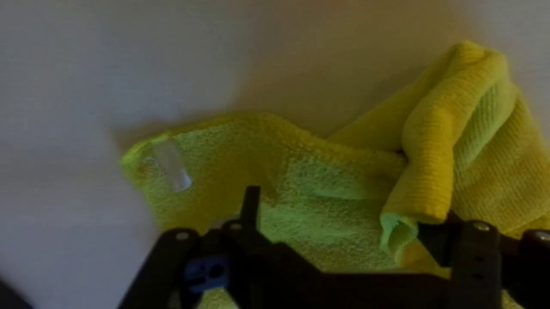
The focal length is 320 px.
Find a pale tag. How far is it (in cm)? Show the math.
Location: (173, 165)
Endpoints: (162, 142), (182, 190)
Span in pixels = sqrt((182 - 162)^2 + (190 - 142)^2) = 52 px
Actual span: about 3.9 cm
Depth = focal length * actual span / span in pixels = 320 * 3.9 / 52 = 24.0 cm
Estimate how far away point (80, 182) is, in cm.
27.1
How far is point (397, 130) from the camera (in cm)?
16.9
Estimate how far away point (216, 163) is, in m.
0.220
